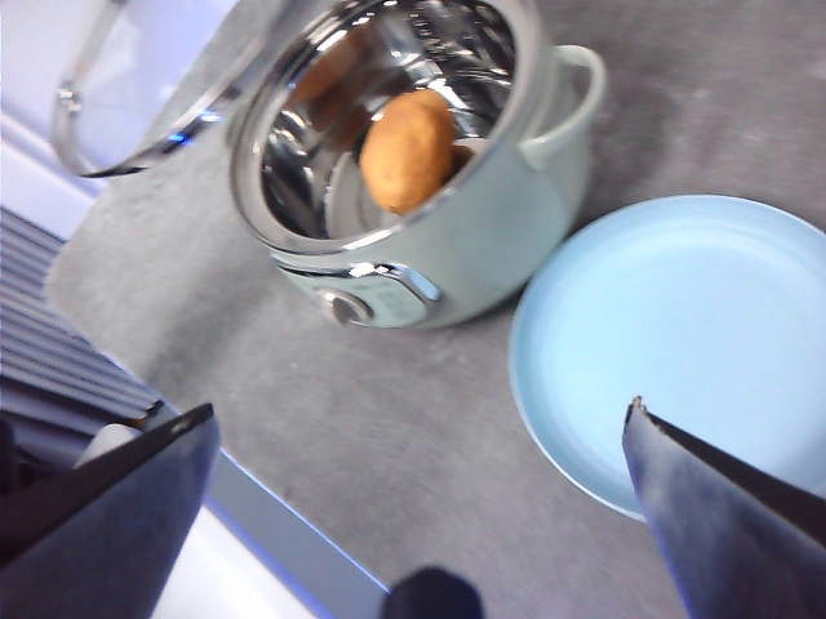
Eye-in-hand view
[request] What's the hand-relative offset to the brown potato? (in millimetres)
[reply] Head 10 millimetres left, 30 millimetres up and 300 millimetres forward.
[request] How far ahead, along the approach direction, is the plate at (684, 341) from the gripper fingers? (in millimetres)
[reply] Estimated 209 millimetres.
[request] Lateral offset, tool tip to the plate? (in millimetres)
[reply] Should be 160 millimetres right.
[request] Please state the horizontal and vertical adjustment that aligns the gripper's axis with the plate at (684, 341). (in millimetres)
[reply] To center the plate at (684, 341) on the tool axis, the gripper moves 160 millimetres right and 75 millimetres down.
